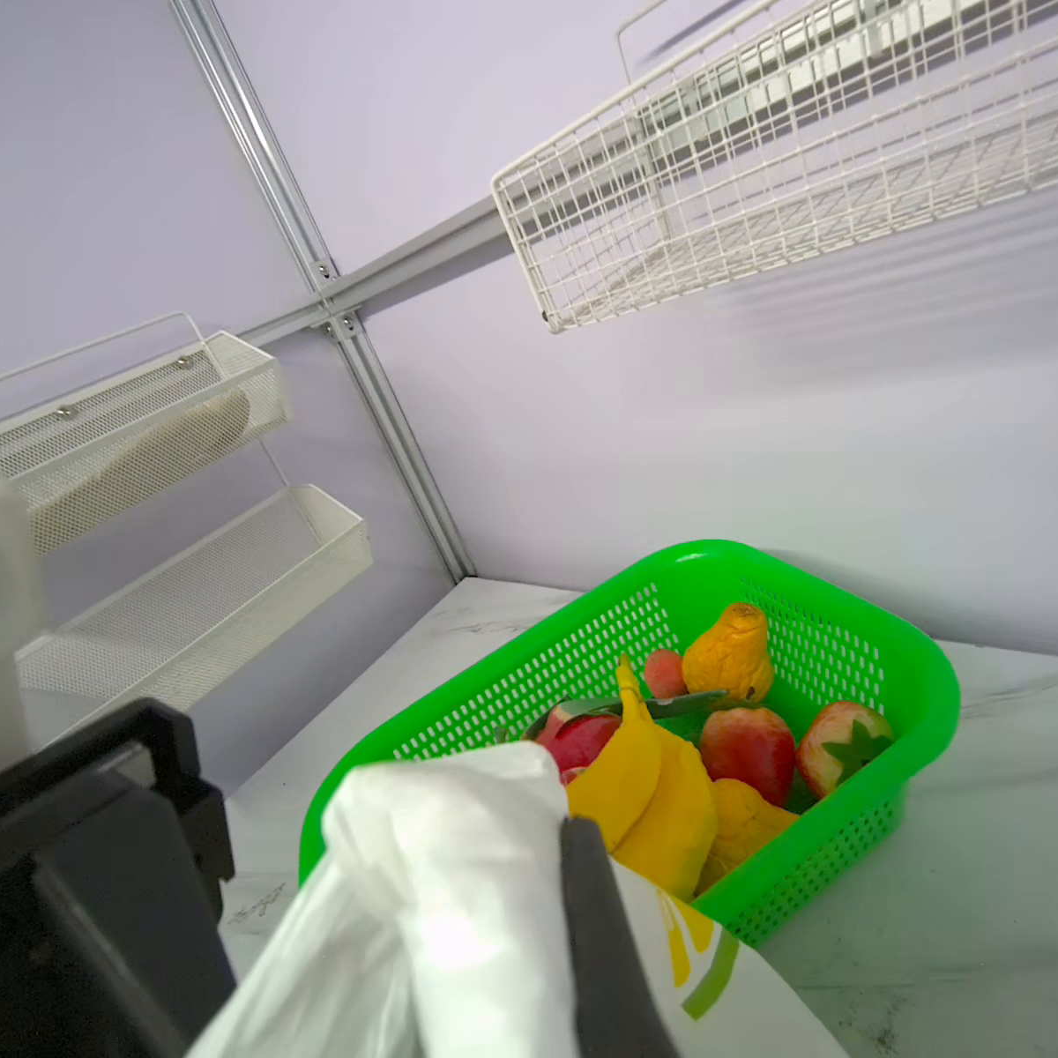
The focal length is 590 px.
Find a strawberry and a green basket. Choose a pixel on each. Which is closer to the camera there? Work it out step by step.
Strawberry: pixel (847, 736), depth ≈ 33.7 cm
Green basket: pixel (847, 651), depth ≈ 37.8 cm
Comparison: 33.7 < 37.8
Closer: strawberry
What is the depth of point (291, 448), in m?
0.721
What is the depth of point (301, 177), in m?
0.686
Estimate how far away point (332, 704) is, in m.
0.711
